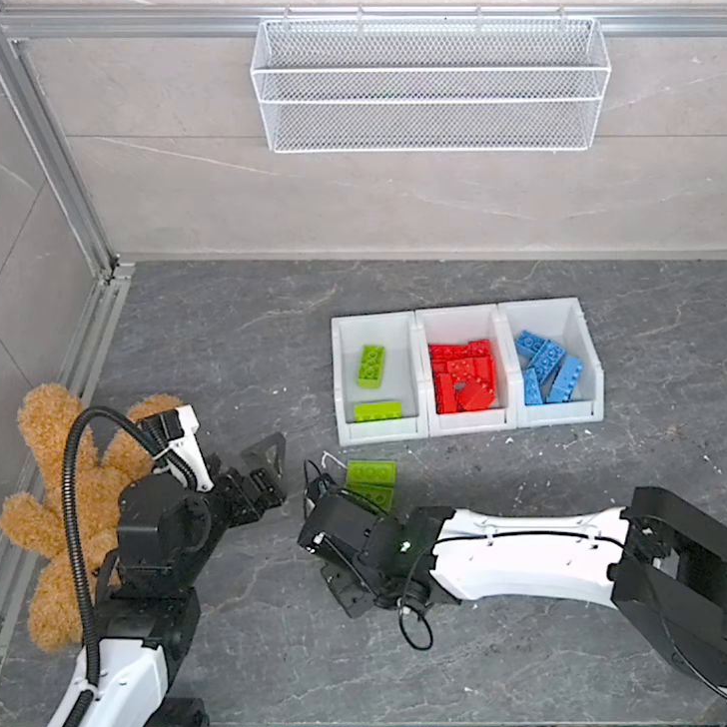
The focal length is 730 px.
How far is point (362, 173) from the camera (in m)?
1.148
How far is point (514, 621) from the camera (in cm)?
85.5
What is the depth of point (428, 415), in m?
0.975
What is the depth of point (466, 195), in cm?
117.3
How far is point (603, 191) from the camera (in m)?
1.164
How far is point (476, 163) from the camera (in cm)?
113.2
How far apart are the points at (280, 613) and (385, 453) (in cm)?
24.5
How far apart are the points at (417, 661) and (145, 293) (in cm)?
72.0
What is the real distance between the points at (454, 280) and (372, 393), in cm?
27.2
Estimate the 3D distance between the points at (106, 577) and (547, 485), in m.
0.555
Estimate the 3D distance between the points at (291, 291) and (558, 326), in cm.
43.4
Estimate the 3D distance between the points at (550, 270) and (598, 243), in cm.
10.9
